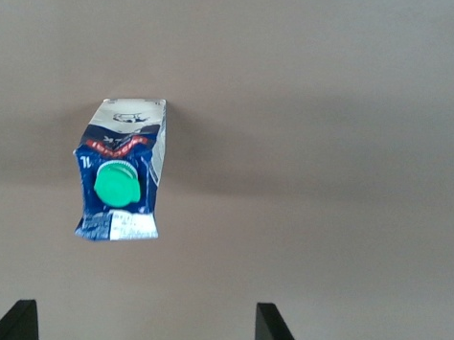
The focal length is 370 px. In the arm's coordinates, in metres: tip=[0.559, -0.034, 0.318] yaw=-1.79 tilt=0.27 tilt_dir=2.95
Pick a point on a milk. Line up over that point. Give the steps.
Milk: pixel (122, 184)
Spot straight below the gripper: (157, 186)
Gap right in the image ≈ -0.026 m
Gap up in the image ≈ 0.010 m
Image right, in the arm's axes = (cos(yaw), sin(yaw)) = (cos(-1.79), sin(-1.79)) = (-0.217, -0.976)
Image up, in the arm's axes = (-sin(yaw), cos(yaw)) = (0.976, -0.217)
Move = gap right × image right + gap up × image up = -0.026 × (-0.217, -0.976) + 0.010 × (0.976, -0.217) = (0.015, 0.023) m
New position = tip + move = (0.559, -0.034) + (0.015, 0.023) = (0.574, -0.011) m
Distance to move = √(0.015² + 0.023²) = 0.027 m
Already lined up (within 0.02 m)? 0.027 ≥ 0.02, so no
